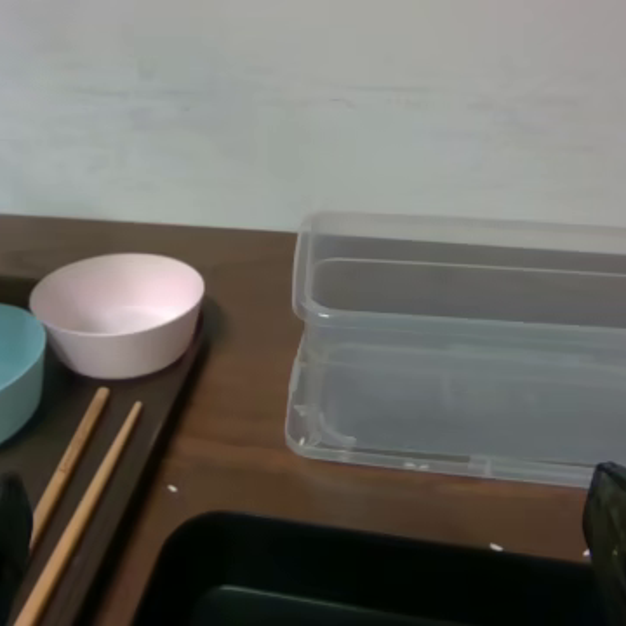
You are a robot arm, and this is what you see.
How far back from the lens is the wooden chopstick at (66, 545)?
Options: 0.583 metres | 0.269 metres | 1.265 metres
0.269 metres
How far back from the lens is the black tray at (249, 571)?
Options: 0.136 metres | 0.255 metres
0.255 metres
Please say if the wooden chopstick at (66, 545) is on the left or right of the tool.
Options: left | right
left
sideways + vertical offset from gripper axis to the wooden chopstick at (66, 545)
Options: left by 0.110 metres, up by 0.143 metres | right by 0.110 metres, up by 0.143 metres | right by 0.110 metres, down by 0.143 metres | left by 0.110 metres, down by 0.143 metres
left by 0.110 metres, down by 0.143 metres
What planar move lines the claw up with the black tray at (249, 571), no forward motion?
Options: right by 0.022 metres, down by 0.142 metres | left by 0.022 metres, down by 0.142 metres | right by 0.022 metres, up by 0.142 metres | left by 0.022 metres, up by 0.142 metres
left by 0.022 metres, down by 0.142 metres
